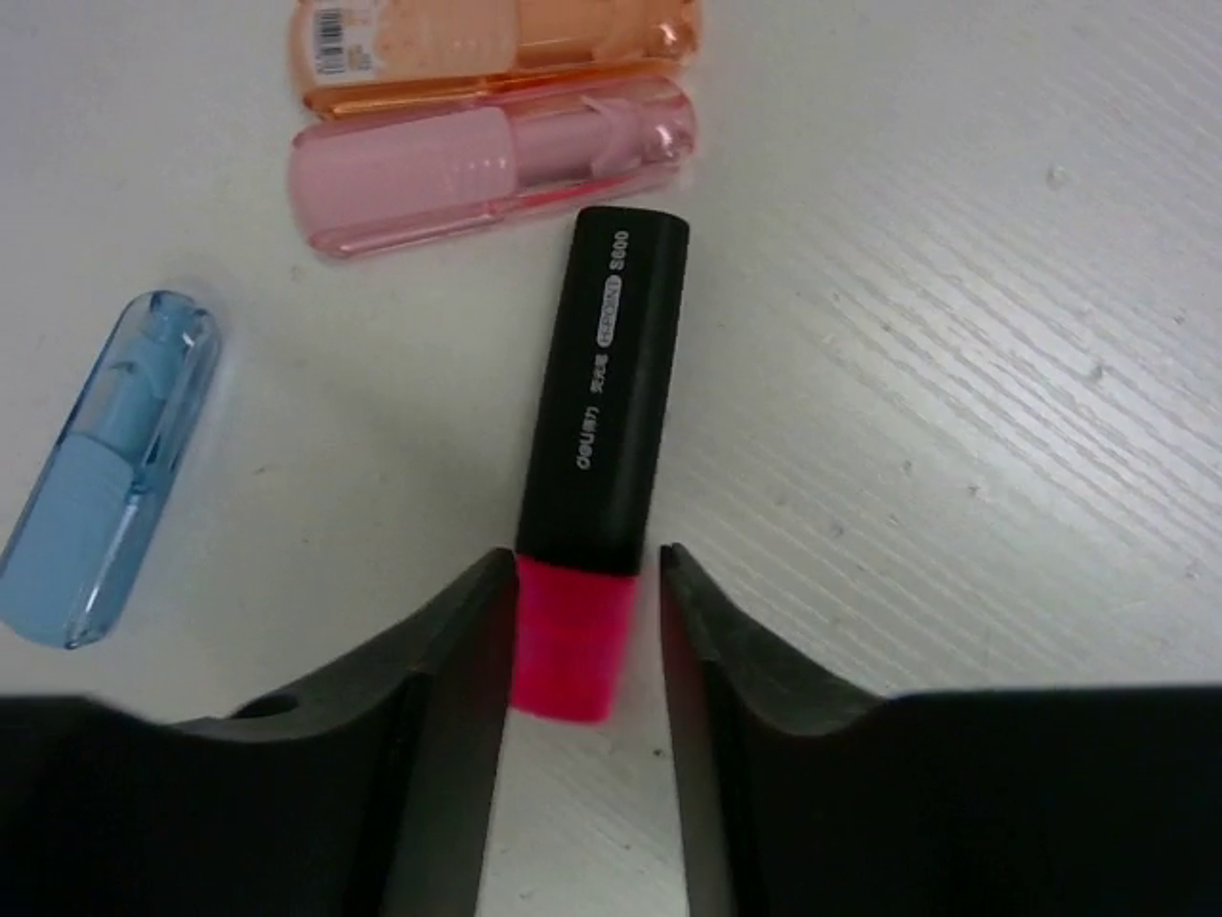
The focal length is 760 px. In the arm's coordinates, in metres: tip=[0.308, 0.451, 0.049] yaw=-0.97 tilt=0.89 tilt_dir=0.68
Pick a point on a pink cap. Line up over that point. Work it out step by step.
Pink cap: at (575, 616)
Going straight down, the gripper lands at: (588, 561)
Gap right in the picture: about -0.003 m
Gap up in the picture: about -0.011 m
Picture right, in the arm's axes = (cos(yaw), sin(yaw)) = (cos(-0.97), sin(-0.97)) = (0.565, -0.825)
Picture up, in the arm's axes = (-sin(yaw), cos(yaw)) = (0.825, 0.565)
Move = gap right * picture right + gap up * picture up = -0.003 * (0.565, -0.825) + (-0.011) * (0.825, 0.565) = (-0.011, -0.004) m
Target = tip + move = (0.308, 0.451) + (-0.011, -0.004) = (0.297, 0.447) m
Distance to move = sqrt((-0.011)^2 + (-0.004)^2) = 0.012 m
Lined up before the move (within 0.02 m)? 0.012 < 0.02, so yes
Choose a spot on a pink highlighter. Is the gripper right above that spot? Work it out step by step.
Pink highlighter: at (379, 182)
Going straight down, the gripper lands at: (588, 561)
Gap right in the picture: about -0.043 m
Gap up in the picture: about 0.078 m
Picture right, in the arm's axes = (cos(yaw), sin(yaw)) = (cos(-0.97), sin(-0.97)) = (0.565, -0.825)
Picture up, in the arm's axes = (-sin(yaw), cos(yaw)) = (0.825, 0.565)
Move = gap right * picture right + gap up * picture up = -0.043 * (0.565, -0.825) + 0.078 * (0.825, 0.565) = (0.040, 0.080) m
Target = tip + move = (0.308, 0.451) + (0.040, 0.080) = (0.348, 0.531) m
Distance to move = sqrt(0.040^2 + 0.080^2) = 0.089 m
Lined up (within 0.02 m)? 0.089 >= 0.02, so no
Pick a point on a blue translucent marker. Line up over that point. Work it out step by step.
Blue translucent marker: at (69, 562)
Going straight down, the gripper lands at: (588, 561)
Gap right in the picture: about -0.118 m
Gap up in the picture: about -0.001 m
Picture right, in the arm's axes = (cos(yaw), sin(yaw)) = (cos(-0.97), sin(-0.97)) = (0.565, -0.825)
Picture up, in the arm's axes = (-sin(yaw), cos(yaw)) = (0.825, 0.565)
Move = gap right * picture right + gap up * picture up = -0.118 * (0.565, -0.825) + (-0.001) * (0.825, 0.565) = (-0.067, 0.097) m
Target = tip + move = (0.308, 0.451) + (-0.067, 0.097) = (0.241, 0.548) m
Distance to move = sqrt((-0.067)^2 + 0.097^2) = 0.118 m
Lined up before the move (within 0.02 m)? 0.118 >= 0.02, so no
